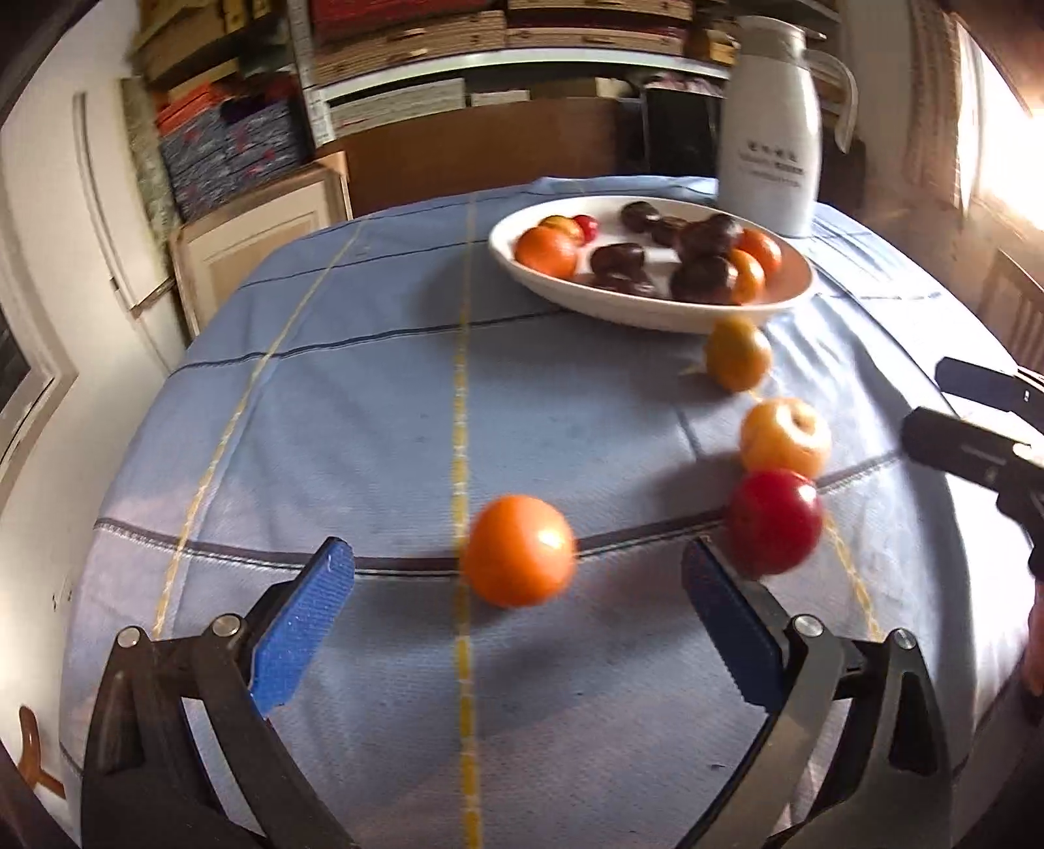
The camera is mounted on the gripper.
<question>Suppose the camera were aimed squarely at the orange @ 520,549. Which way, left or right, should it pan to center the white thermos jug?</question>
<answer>right</answer>
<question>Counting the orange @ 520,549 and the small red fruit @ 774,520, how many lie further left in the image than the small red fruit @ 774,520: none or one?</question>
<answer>one</answer>
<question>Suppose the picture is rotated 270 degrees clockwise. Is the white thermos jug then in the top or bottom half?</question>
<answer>top</answer>
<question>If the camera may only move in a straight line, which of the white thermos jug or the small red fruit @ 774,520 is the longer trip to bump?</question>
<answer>the white thermos jug</answer>
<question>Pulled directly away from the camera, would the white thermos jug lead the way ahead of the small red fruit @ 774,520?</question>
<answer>yes</answer>
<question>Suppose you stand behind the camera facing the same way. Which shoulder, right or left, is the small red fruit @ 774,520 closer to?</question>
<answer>right</answer>
